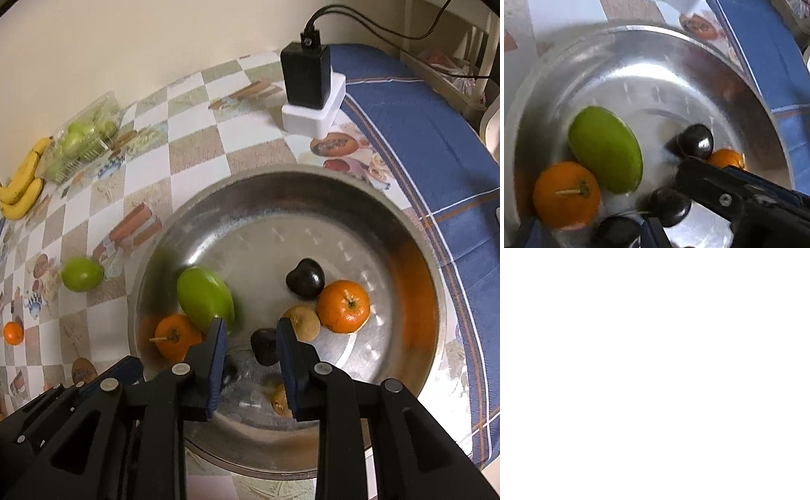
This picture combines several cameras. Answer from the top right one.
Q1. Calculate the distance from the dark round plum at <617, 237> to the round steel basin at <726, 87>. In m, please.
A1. 0.163 meters

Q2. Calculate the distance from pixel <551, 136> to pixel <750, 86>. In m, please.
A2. 0.176 meters

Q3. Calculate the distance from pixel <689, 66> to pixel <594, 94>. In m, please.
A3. 0.090 meters

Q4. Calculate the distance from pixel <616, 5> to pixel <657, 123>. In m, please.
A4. 0.118 meters

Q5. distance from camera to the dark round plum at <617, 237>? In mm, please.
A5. 150 millimeters

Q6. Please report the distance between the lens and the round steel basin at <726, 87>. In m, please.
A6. 0.253 meters

